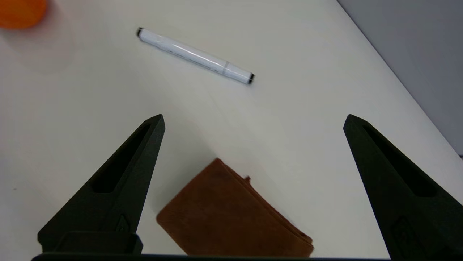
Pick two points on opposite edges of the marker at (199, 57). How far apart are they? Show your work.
Real size ≈ 16.4 cm
Endpoints: (137, 31), (252, 80)
Size in pixels = √((252 − 137)² + (80 − 31)²) = 125 px
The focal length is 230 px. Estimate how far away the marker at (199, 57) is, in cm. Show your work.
Depth = focal length × real size ÷ size in pixels = 230 × 16.4 ÷ 125 = 30.2 cm
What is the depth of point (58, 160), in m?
0.28
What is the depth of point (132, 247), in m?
0.06
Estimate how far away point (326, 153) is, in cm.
30.6
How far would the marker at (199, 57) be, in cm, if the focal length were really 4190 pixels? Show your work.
Depth = focal length × real size ÷ size in pixels = 4190 × 16.4 ÷ 125 = 549.7 cm
